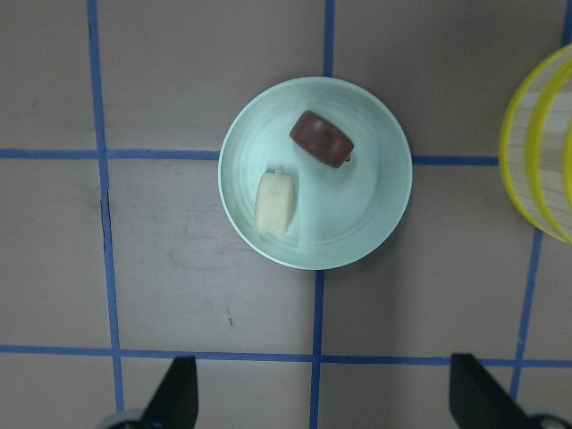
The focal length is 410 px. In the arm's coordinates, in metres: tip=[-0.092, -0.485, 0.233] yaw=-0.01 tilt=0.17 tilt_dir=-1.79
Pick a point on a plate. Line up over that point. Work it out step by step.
Plate: at (350, 206)
Going straight down, the gripper lands at: (310, 200)
Error right in the picture ≈ 0.040 m
Error up in the picture ≈ -0.004 m
Picture right, in the arm's axes = (cos(yaw), sin(yaw)) = (cos(-0.01), sin(-0.01)) = (1.000, -0.010)
Picture up, in the arm's axes = (-sin(yaw), cos(yaw)) = (0.010, 1.000)
Move = error right × picture right + error up × picture up = 0.040 × (1.000, -0.010) + (-0.004) × (0.010, 1.000) = (0.040, -0.004) m
Goal = tip + move = (-0.092, -0.485) + (0.040, -0.004) = (-0.052, -0.489) m
Distance to move = √(0.040² + (-0.004)²) = 0.040 m
Lined up to begin with (within 0.02 m)? 0.040 ≥ 0.02, so no
